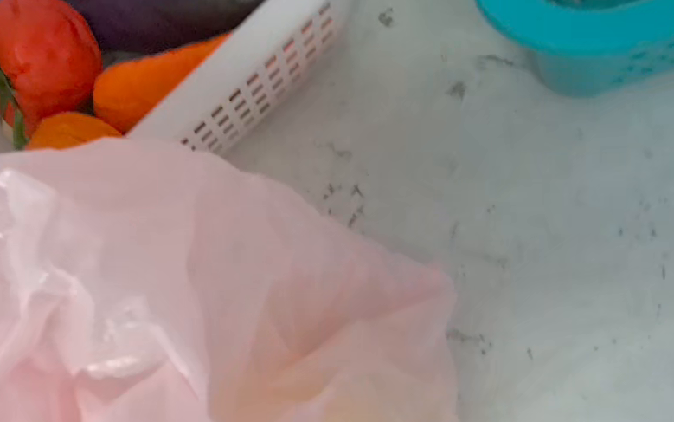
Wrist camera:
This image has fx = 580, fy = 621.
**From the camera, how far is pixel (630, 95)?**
29.7 centimeters.

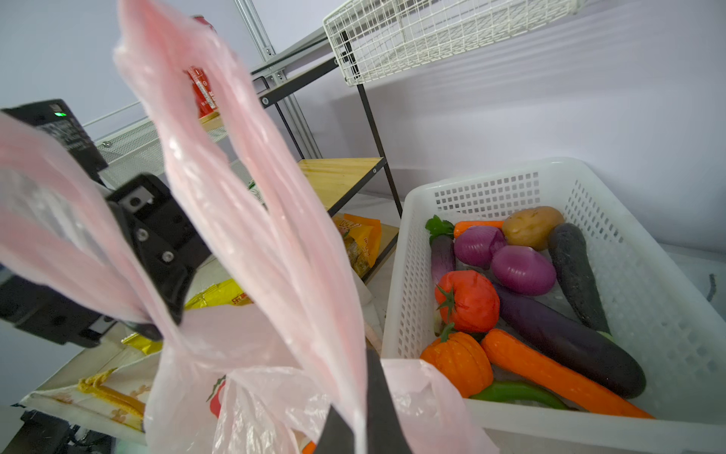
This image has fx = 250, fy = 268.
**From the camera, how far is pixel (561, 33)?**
31.4 centimeters.

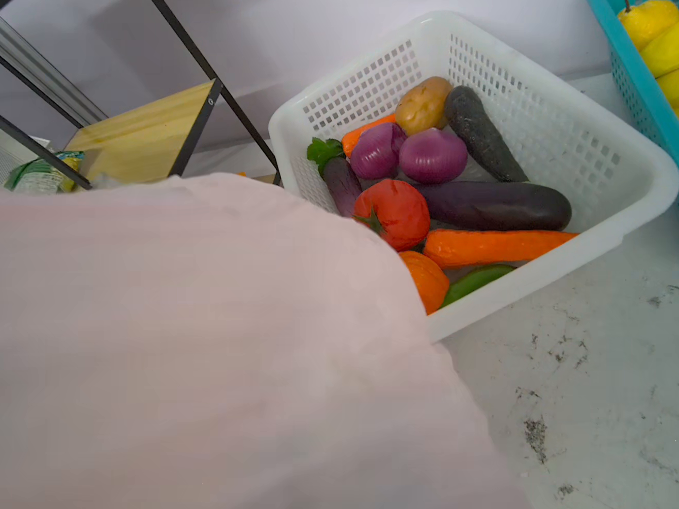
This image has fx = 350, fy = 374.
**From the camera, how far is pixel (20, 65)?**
59.0 centimeters.

